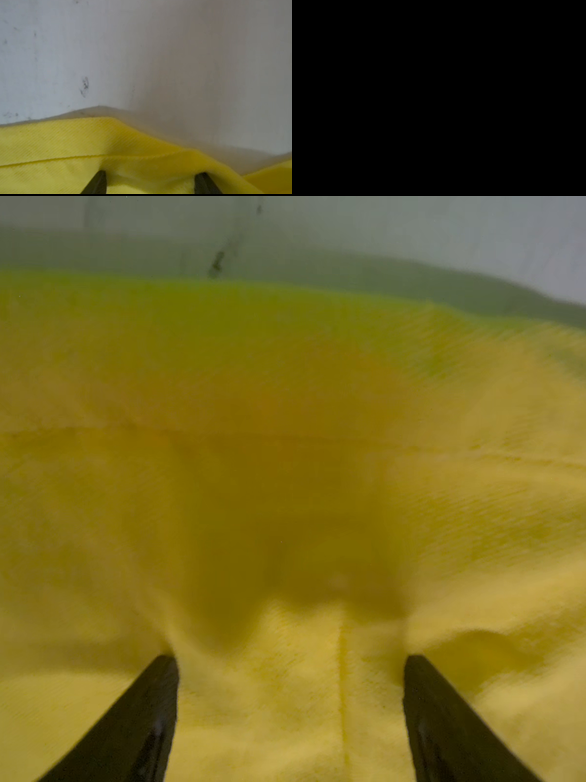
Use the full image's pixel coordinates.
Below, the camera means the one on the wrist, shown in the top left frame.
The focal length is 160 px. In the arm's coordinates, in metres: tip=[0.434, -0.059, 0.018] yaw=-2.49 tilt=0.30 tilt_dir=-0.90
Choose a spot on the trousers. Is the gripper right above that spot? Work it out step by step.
Trousers: at (12, 185)
Spot straight below the gripper: (147, 181)
Offset right in the image ~ -0.081 m
Offset up in the image ~ -0.005 m
Image right, in the arm's axes = (cos(yaw), sin(yaw)) = (cos(-2.49), sin(-2.49)) = (-0.795, -0.606)
Image up, in the arm's axes = (-sin(yaw), cos(yaw)) = (0.606, -0.795)
Move = offset right * image right + offset up * image up = -0.081 * (-0.795, -0.606) + (-0.005) * (0.606, -0.795) = (0.061, 0.053) m
Goal = tip + move = (0.434, -0.059) + (0.061, 0.053) = (0.495, -0.006) m
Length of the move = sqrt(0.061**2 + 0.053**2) = 0.081 m
Lined up (within 0.02 m)? 0.081 >= 0.02, so no
